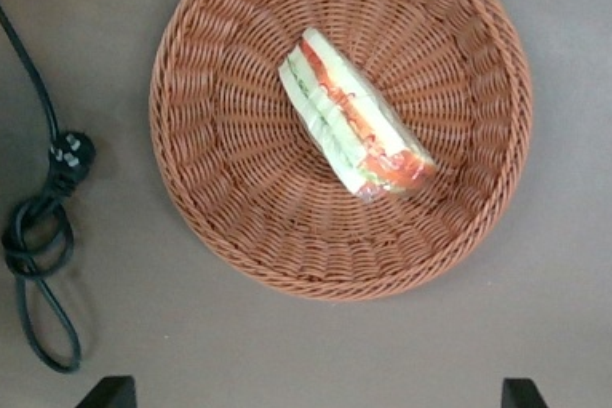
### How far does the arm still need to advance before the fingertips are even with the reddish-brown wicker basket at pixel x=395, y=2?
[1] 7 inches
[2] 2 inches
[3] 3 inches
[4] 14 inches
[4]

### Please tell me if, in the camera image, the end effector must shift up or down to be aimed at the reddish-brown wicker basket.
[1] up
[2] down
[1]

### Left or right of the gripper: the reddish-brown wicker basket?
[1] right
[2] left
[1]

